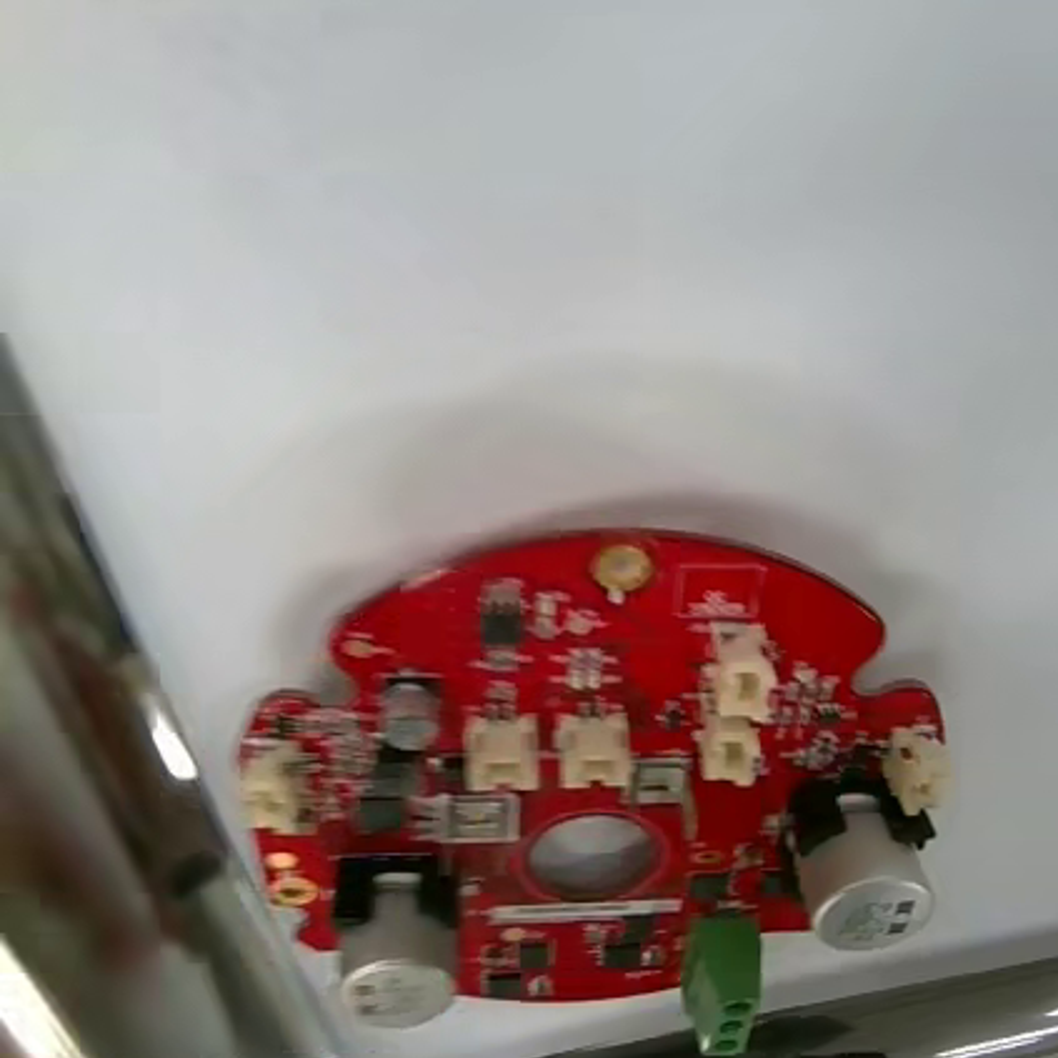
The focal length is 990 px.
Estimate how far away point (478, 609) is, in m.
0.11
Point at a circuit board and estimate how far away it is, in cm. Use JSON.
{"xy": [576, 761], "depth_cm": 11.8}
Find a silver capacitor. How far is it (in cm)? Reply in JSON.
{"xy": [856, 889], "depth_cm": 12.1}
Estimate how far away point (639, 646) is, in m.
0.12
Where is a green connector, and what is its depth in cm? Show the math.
Location: (724, 966)
Endpoints: (721, 914), (721, 1054)
Span in pixels = 1054 - 914 = 140 px
Physical span ≈ 2.1 cm
Distance from the camera = focal length × physical span / span in pixels = 990 × 2.1 / 140 = 14.8 cm
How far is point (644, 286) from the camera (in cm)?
10.9
